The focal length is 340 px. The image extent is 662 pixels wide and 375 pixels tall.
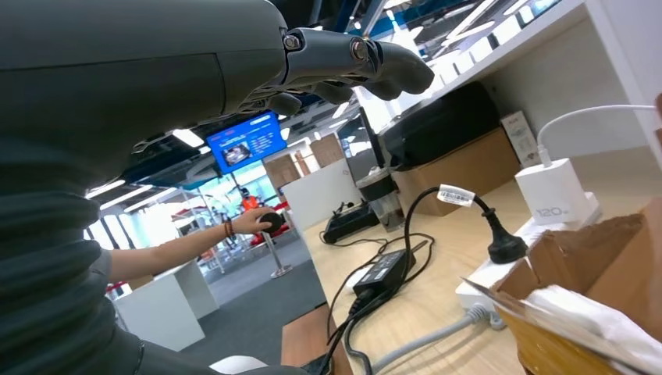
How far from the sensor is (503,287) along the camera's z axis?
0.213 meters
